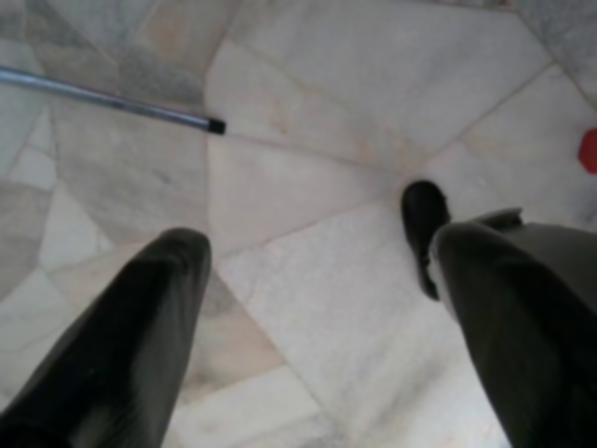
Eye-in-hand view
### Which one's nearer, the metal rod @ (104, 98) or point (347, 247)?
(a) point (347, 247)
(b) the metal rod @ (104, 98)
b

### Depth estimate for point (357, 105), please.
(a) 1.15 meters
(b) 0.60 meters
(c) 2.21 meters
b

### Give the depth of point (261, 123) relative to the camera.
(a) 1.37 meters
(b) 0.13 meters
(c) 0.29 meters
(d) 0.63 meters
d

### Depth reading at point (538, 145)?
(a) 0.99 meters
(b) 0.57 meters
b

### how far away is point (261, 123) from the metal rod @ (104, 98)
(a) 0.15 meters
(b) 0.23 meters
b

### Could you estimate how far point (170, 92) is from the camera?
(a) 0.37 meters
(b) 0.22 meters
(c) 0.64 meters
c

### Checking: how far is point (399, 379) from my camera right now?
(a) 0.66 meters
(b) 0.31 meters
a

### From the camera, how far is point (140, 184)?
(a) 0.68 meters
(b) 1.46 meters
a

